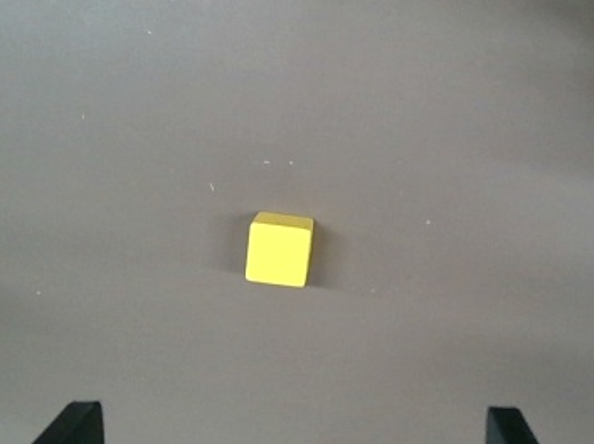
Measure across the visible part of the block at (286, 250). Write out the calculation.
Actual size ≈ 5.3 cm
Edge pixels: (248, 246), (311, 253)
Apparent size = √((311 − 248)² + (253 − 246)²) = 63 px
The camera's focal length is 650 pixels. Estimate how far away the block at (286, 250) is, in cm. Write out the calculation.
Depth = focal length × actual size ÷ apparent size = 650 × 5.3 ÷ 63 = 54.7 cm
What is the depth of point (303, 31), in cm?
54.8
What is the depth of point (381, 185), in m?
0.567
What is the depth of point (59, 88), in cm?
56.6
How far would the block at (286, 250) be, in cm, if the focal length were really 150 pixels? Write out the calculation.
Depth = focal length × actual size ÷ apparent size = 150 × 5.3 ÷ 63 = 12.6 cm
